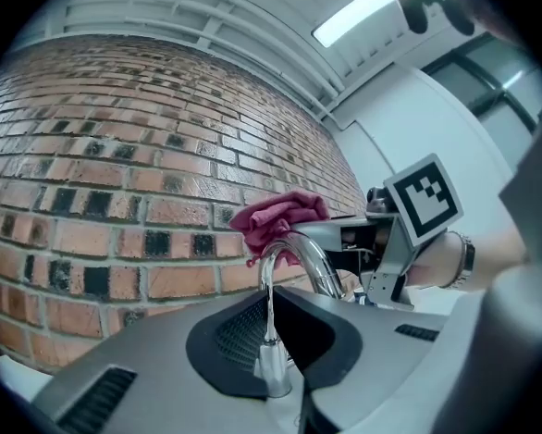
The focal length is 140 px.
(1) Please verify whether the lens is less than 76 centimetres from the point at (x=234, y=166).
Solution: Yep
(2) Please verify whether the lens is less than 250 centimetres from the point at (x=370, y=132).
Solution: Yep
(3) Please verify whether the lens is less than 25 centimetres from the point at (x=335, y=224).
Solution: Yep
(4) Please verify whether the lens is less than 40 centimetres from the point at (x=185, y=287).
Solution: Yep
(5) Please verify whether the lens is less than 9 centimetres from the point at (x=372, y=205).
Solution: Nope
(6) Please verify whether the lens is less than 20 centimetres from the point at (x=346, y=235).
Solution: Yep
